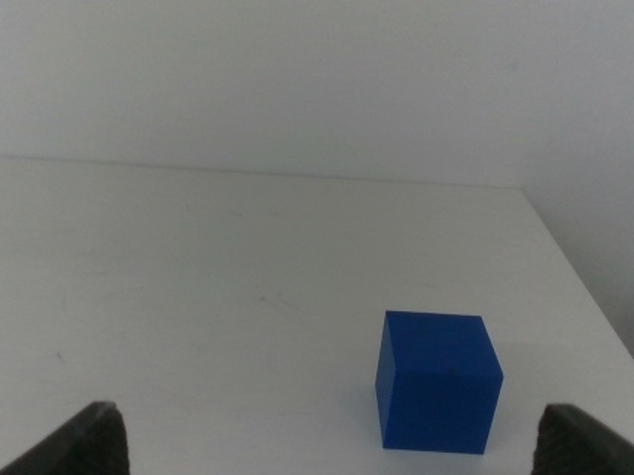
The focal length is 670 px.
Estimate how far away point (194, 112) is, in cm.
62.7
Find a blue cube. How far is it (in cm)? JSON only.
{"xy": [436, 378], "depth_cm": 31.5}
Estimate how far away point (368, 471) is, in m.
0.330
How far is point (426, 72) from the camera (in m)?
0.607
